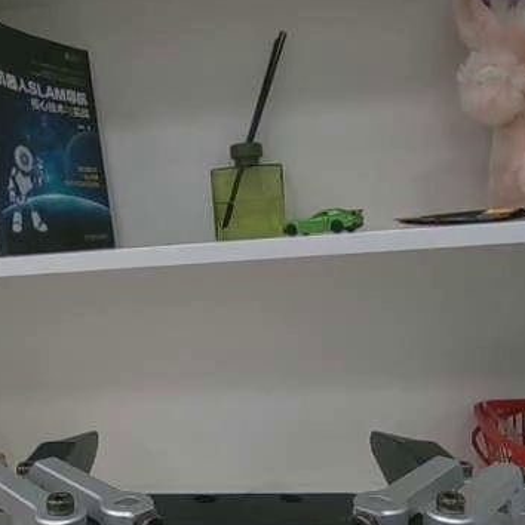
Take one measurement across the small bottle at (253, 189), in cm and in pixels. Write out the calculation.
Real span ~ 8.6 cm
Opposite edges: (213, 192), (282, 188)
Span in the image = sqrt((282 - 213)**2 + (192 - 188)**2) = 69 px
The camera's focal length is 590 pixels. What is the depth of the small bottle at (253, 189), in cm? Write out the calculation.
Depth = focal length * real span / span in the image = 590 * 8.6 / 69 = 73.5 cm
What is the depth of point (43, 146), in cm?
67.5
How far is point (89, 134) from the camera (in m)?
0.74
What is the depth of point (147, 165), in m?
0.77
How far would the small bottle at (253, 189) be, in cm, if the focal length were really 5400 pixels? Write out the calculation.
Depth = focal length * real span / span in the image = 5400 * 8.6 / 69 = 673.0 cm
